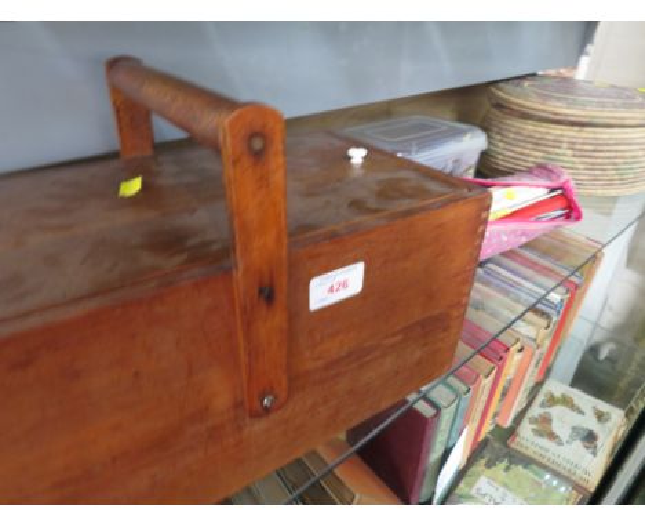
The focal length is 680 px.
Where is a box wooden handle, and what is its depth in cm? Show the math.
Pixel: (244, 203)
Opposite edges: (131, 57), (285, 399)
Size in pixels = √((285 - 131)² + (399 - 57)²) = 375 px
Actual size ≈ 21.0 cm
Distance from the camera = focal length · actual size / size in pixels = 680 · 21.0 / 375 = 38.1 cm
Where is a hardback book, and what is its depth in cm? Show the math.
Pixel: (510, 480)
Opposite edges: (461, 475), (586, 494)
Size in pixels = √((586 - 461)² + (494 - 475)²) = 126 px
Actual size ≈ 14.4 cm
Distance from the camera = focal length · actual size / size in pixels = 680 · 14.4 / 126 = 77.7 cm
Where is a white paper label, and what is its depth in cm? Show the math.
Pixel: (335, 286)
Opposite edges: (309, 301), (364, 269)
Size in pixels = √((364 - 309)² + (301 - 269)²) = 64 px
Actual size ≈ 4.0 cm
Distance from the camera = focal length · actual size / size in pixels = 680 · 4.0 / 64 = 42.5 cm
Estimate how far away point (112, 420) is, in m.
0.385
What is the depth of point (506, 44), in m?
0.804
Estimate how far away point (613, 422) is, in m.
0.858
